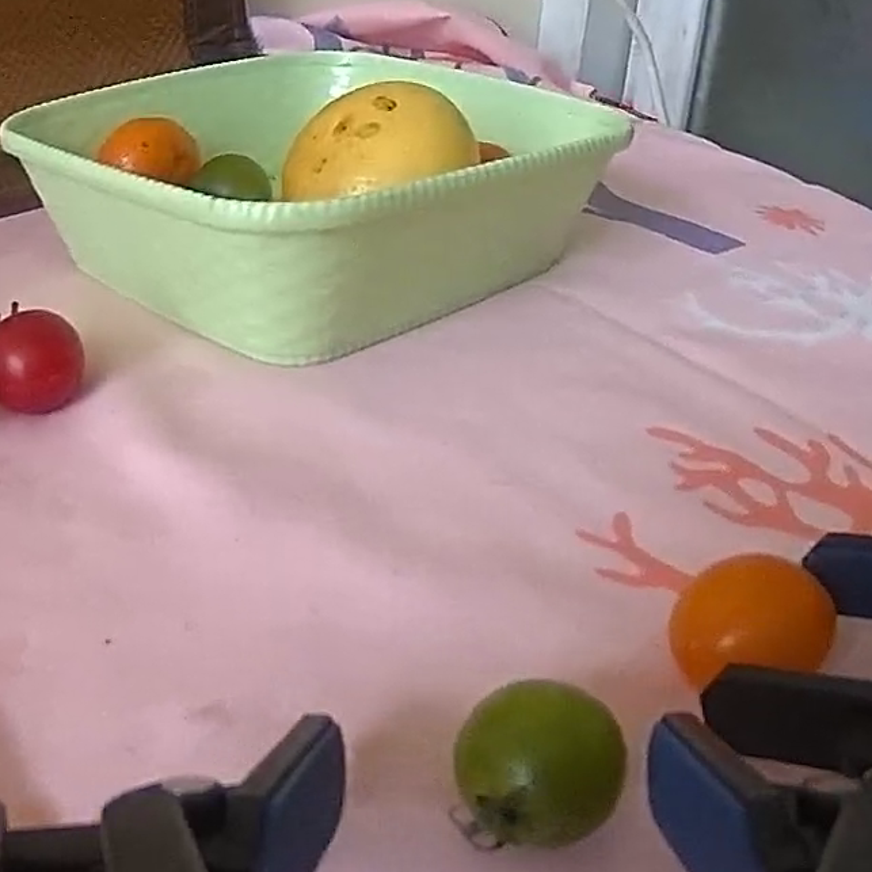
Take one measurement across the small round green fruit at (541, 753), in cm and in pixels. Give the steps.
True size ≈ 2.6 cm
Endpoints: (541, 681), (541, 848)
Size in the image = 848 − 681 = 167 px
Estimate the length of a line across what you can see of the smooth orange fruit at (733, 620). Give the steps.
True size ≈ 3.3 cm
Endpoints: (667, 631), (833, 604)
Size in the image = √((833 − 667)² + (631 − 604)²) = 168 px
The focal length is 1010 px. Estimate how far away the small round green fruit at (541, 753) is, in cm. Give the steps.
Distance = focal length × true size ÷ size in the image = 1010 × 2.6 ÷ 167 = 15.7 cm
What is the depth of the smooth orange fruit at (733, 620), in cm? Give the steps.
Distance = focal length × true size ÷ size in the image = 1010 × 3.3 ÷ 168 = 19.8 cm
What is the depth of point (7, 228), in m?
0.36
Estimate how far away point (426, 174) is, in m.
0.29
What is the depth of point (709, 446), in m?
0.27
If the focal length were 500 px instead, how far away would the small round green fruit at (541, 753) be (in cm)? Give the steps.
Distance = focal length × true size ÷ size in the image = 500 × 2.6 ÷ 167 = 7.8 cm
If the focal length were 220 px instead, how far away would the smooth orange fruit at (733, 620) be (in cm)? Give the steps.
Distance = focal length × true size ÷ size in the image = 220 × 3.3 ÷ 168 = 4.3 cm
